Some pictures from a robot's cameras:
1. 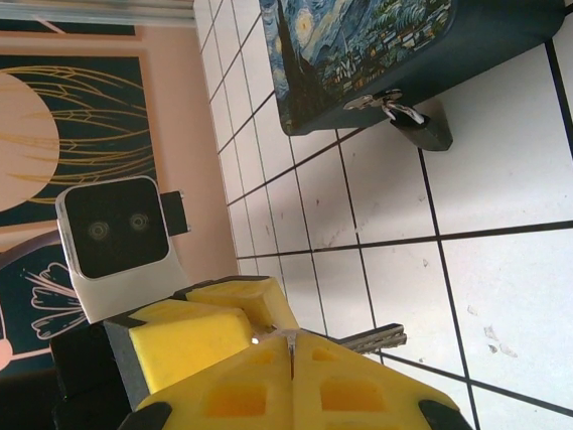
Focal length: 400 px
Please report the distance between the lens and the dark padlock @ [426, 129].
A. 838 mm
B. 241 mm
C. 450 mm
B

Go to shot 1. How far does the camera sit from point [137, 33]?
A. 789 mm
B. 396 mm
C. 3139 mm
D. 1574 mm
A

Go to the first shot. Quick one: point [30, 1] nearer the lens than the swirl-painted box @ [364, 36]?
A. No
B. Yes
A

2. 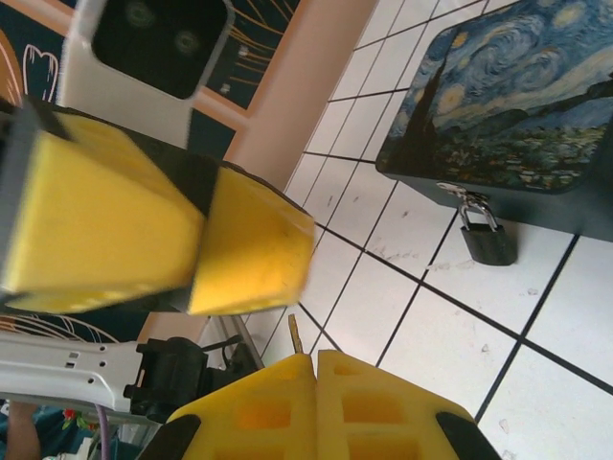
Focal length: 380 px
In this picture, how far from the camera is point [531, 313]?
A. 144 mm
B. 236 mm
B

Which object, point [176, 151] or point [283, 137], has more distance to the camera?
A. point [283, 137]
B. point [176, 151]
A

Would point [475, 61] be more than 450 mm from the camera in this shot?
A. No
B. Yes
A

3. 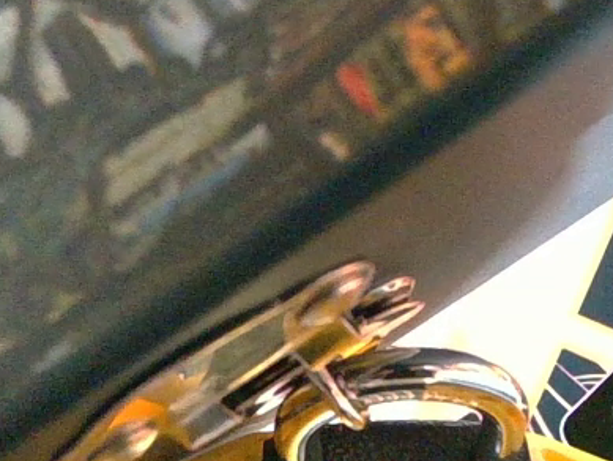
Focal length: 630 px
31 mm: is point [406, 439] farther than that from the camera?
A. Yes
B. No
A

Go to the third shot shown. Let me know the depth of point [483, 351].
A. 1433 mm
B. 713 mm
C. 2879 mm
B

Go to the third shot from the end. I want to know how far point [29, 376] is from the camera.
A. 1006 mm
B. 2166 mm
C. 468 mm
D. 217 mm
D

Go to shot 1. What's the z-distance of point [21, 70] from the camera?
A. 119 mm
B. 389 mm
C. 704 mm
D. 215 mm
C

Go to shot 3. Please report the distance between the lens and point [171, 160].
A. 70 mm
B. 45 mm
B

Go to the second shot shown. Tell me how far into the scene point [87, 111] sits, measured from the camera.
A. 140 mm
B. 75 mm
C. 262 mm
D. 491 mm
A

